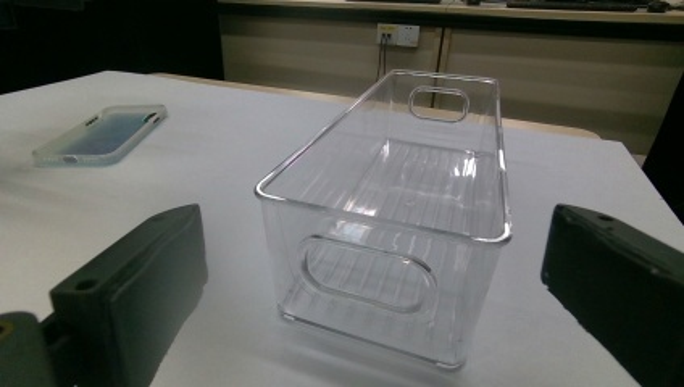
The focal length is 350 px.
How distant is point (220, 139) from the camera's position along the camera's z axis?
37.3cm

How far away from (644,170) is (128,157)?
52.84 inches

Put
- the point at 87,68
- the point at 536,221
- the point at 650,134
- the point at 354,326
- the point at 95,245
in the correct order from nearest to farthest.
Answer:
the point at 354,326, the point at 95,245, the point at 536,221, the point at 87,68, the point at 650,134

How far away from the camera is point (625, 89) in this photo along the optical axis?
1.279 m

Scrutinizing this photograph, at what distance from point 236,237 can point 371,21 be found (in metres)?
1.389

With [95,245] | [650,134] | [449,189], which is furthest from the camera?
[650,134]

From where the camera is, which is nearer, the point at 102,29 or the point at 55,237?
the point at 55,237

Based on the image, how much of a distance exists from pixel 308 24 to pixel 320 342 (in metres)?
1.552

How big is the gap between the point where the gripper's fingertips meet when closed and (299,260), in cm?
5.2

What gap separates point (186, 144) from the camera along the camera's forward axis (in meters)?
0.361

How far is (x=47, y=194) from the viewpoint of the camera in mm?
275

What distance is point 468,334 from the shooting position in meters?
0.142

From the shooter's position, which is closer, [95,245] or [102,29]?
[95,245]

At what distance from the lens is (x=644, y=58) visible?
1218mm

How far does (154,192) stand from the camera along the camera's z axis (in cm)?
28.0

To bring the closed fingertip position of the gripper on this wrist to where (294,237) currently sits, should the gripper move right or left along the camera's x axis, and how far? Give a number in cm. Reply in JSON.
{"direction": "left", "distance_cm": 2.9}

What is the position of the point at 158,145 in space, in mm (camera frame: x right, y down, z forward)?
(-187, -48, 357)

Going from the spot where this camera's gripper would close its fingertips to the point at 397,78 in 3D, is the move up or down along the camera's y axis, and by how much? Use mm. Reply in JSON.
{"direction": "up", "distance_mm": 118}

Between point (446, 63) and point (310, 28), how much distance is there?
0.593m

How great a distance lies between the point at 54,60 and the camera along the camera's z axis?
2.788 ft

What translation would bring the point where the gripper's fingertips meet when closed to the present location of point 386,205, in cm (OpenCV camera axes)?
(2.5, 0.3, 15.4)

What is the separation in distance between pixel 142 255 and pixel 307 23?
161.3 centimetres

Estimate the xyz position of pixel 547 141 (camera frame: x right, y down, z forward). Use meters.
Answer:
(0.227, -0.057, 0.383)

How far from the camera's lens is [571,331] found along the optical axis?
17.5 centimetres

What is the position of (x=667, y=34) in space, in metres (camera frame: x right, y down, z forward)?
(0.910, -0.443, 0.977)

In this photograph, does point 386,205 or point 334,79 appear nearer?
point 386,205

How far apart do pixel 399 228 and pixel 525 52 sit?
4.851ft
